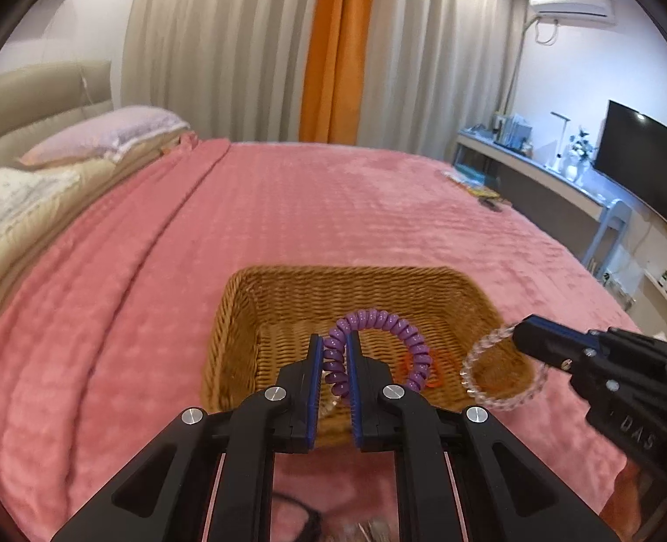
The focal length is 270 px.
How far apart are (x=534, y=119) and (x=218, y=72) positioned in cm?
240.1

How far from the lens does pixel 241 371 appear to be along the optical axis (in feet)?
0.70

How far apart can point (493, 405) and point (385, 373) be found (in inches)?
6.43

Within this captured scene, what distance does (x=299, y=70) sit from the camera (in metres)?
1.41

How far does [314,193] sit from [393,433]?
62.4 cm

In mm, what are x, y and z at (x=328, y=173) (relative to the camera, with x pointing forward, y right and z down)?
(804, -15, -304)

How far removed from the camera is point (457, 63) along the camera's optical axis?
1483 mm

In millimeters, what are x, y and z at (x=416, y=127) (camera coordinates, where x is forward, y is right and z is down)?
(1793, 634, -1100)

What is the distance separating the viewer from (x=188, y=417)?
6.4 cm

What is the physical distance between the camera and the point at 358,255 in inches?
16.90

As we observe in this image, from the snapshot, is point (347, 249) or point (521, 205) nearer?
point (347, 249)

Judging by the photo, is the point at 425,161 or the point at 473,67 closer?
the point at 425,161

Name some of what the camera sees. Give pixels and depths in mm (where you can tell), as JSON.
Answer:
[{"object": "clear bead bracelet", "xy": [489, 387]}, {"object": "orange coil band", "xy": [437, 370]}, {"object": "TV", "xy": [638, 160]}, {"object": "dark band", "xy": [310, 523]}, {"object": "wicker basket", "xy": [292, 291], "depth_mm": 294}, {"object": "purple coil bracelet", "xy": [380, 324]}]

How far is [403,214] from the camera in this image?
1.975 feet

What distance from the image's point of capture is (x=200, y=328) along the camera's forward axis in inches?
10.79

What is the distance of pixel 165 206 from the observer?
0.49 m

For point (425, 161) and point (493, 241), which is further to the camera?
point (425, 161)

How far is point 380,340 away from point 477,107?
7.654 feet
